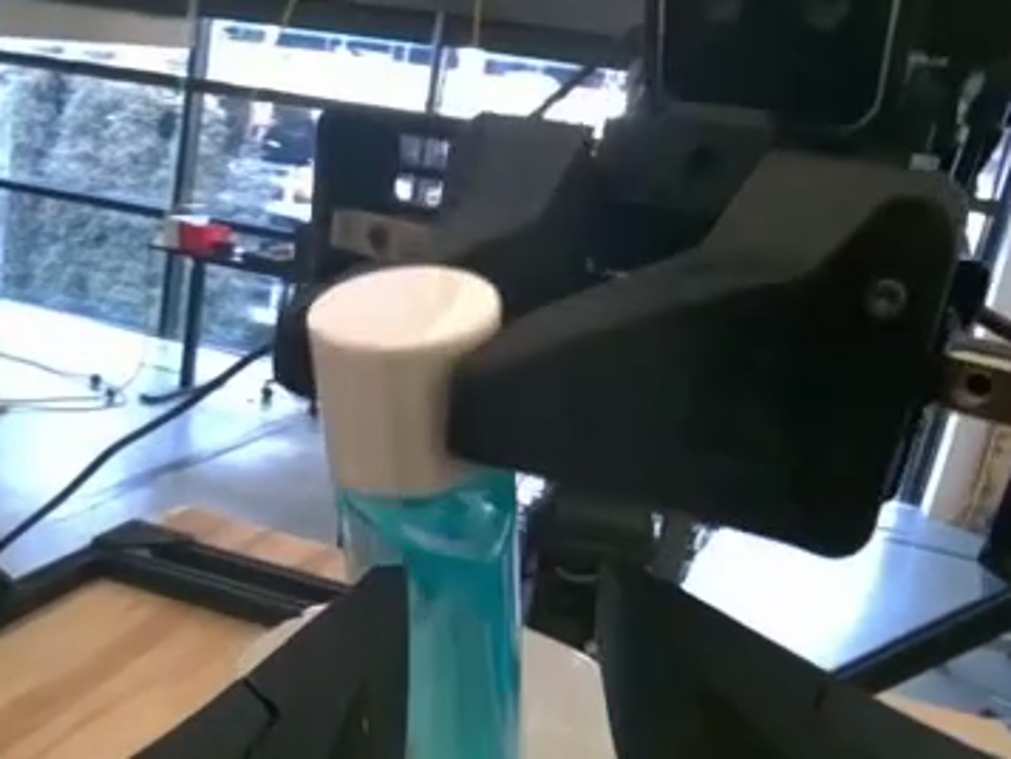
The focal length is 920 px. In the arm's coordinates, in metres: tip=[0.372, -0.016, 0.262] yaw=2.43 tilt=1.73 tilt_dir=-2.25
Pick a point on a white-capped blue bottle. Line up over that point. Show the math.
White-capped blue bottle: pixel (409, 315)
Going straight down, the gripper lands at: (515, 598)
Offset right in the picture ≈ -0.018 m
Offset up in the picture ≈ 0.003 m
Picture right, in the arm's axes = (cos(yaw), sin(yaw)) = (cos(2.43), sin(2.43)) = (-0.757, 0.653)
Picture up, in the arm's axes = (-sin(yaw), cos(yaw)) = (-0.653, -0.757)
Move = offset right · picture right + offset up · picture up = -0.018 · (-0.757, 0.653) + 0.003 · (-0.653, -0.757) = (0.012, -0.014) m
New position = tip + move = (0.372, -0.016) + (0.012, -0.014) = (0.384, -0.030) m
Length of the move = √(0.012² + (-0.014)²) = 0.018 m
Lined up already (within 0.02 m)? 0.018 < 0.02, so yes
